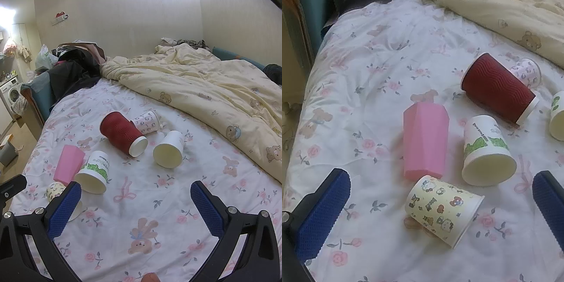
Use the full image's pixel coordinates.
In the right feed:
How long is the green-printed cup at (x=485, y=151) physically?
9.7cm

